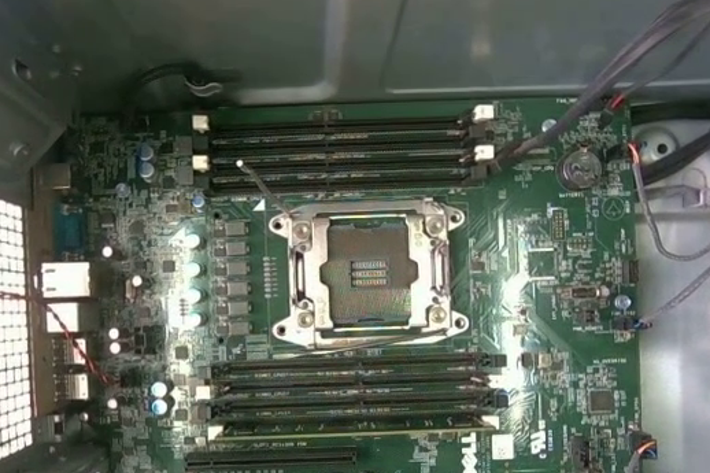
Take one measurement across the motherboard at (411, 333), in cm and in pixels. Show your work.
Physical size ≈ 29.2 cm
Endpoints: (85, 341), (633, 329)
Size in pixels = √((633 - 85)² + (341 - 329)²) = 548 px
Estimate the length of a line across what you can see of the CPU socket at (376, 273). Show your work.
Physical size ≈ 8.5 cm
Endpoints: (290, 277), (450, 270)
Size in pixels = √((450 - 290)² + (277 - 270)²) = 160 px
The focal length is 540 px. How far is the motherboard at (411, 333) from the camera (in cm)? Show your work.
Depth = focal length × physical size / size in pixels = 540 × 29.2 / 548 = 28.8 cm
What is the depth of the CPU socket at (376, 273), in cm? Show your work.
Depth = focal length × physical size / size in pixels = 540 × 8.5 / 160 = 28.7 cm
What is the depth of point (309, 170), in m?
0.288
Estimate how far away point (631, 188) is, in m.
0.288
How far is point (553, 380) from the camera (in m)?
0.289
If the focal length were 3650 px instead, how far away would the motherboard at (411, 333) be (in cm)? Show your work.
Depth = focal length × physical size / size in pixels = 3650 × 29.2 / 548 = 194.5 cm
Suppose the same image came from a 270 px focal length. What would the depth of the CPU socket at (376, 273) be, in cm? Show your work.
Depth = focal length × physical size / size in pixels = 270 × 8.5 / 160 = 14.3 cm
